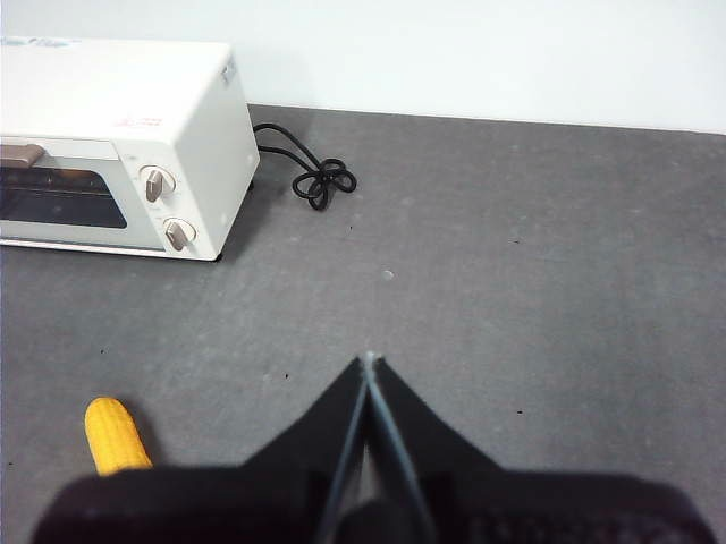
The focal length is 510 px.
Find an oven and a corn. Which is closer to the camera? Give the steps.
Oven: at (193, 113), depth ≈ 53.9 cm
Corn: at (116, 436), depth ≈ 47.6 cm
Depths: 47.6 < 53.9
Answer: corn
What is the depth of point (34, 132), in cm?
50.8
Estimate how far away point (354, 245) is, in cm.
68.2
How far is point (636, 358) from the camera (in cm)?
56.4
